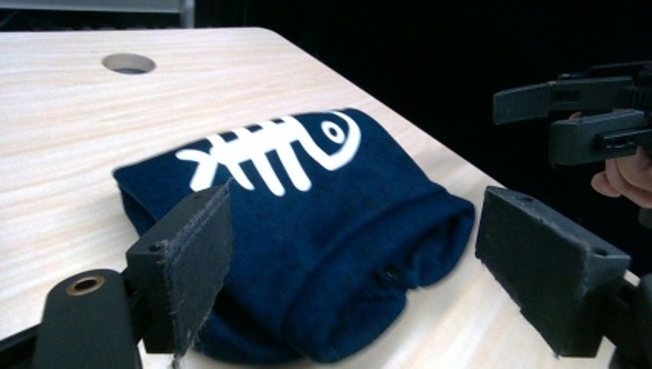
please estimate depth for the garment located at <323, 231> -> about 207mm
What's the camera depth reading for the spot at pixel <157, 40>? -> about 410mm
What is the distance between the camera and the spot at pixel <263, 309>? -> about 158mm
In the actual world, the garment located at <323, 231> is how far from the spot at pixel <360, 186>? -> about 44mm
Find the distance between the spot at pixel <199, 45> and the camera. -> about 430mm
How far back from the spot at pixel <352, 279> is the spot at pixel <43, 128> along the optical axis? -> about 73mm
